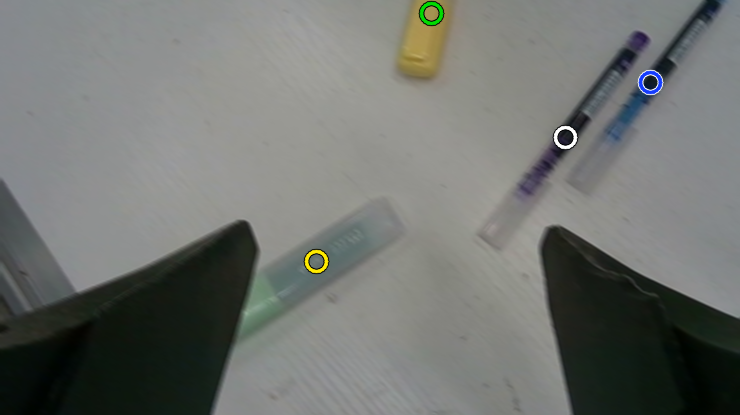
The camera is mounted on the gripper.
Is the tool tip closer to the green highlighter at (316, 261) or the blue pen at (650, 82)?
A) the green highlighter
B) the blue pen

A

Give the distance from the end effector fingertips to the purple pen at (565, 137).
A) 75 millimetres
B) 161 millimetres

B

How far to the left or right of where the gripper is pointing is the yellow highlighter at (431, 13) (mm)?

Right by 11 millimetres

